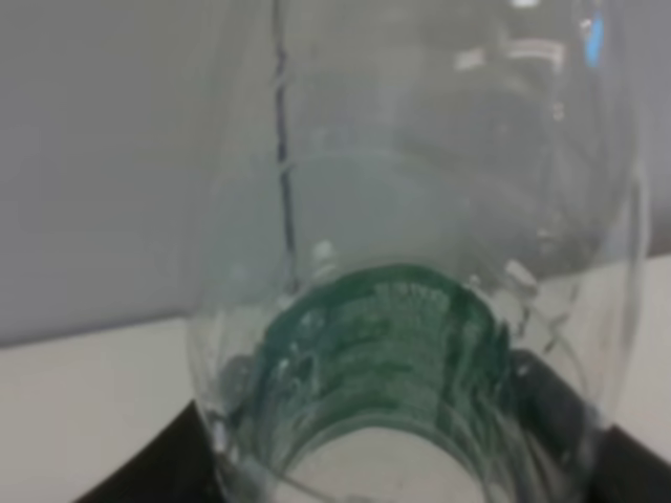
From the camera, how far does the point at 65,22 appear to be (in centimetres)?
27.2

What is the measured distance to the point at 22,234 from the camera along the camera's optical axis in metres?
0.315

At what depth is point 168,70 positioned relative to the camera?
29.0 cm

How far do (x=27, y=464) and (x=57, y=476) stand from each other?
1.6 cm

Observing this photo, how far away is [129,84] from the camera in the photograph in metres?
0.290

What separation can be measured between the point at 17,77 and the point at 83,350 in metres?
0.130

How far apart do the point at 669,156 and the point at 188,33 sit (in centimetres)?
29.0

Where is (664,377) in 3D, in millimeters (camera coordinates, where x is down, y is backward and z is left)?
(60, -297, -152)

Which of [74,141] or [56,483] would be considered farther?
[74,141]

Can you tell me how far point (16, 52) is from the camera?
273 millimetres

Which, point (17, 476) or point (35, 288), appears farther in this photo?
point (35, 288)

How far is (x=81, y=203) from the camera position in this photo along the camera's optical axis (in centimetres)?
31.2

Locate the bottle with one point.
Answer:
(388, 315)

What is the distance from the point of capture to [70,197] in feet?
1.016

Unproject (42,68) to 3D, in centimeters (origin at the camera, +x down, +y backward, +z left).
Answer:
(-7.8, -27.9, 12.6)

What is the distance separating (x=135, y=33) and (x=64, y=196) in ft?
0.283

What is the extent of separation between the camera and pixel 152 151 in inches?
12.10
